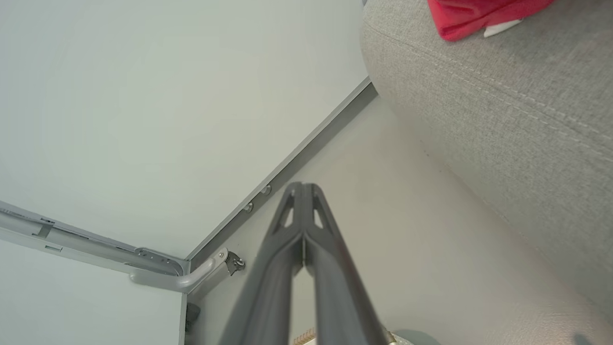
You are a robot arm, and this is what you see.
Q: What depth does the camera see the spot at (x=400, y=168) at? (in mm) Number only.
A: 635
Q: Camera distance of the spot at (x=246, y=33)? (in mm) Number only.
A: 599
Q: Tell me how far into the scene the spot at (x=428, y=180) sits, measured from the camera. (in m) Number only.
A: 0.575
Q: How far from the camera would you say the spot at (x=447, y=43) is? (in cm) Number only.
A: 23.9
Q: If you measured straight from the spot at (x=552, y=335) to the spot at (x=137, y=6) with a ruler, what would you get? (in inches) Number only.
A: 32.7
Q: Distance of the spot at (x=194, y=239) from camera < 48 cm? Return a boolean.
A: False
